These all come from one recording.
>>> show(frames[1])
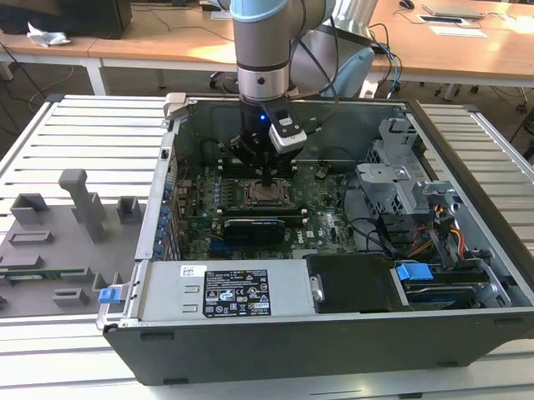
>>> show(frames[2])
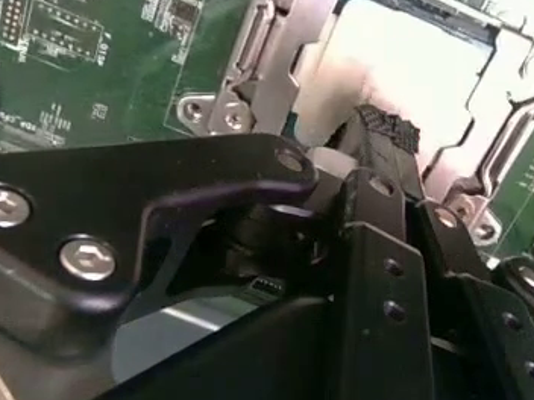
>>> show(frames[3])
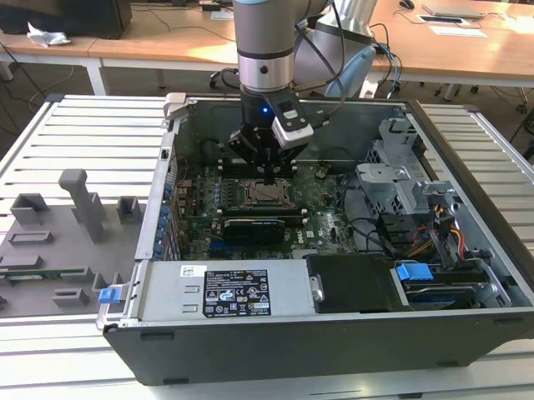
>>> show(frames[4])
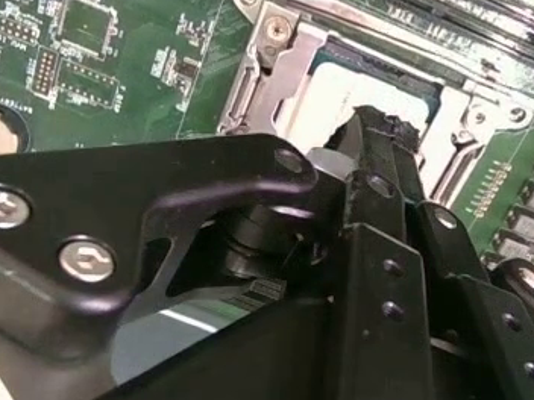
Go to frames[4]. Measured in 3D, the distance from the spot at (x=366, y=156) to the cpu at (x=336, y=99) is 6.0 centimeters.
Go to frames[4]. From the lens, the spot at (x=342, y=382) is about 6.7 centimeters away.
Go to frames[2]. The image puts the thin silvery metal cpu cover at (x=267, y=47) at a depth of 15.9 centimeters.
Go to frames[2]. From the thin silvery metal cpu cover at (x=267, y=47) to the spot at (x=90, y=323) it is 10.6 centimeters.
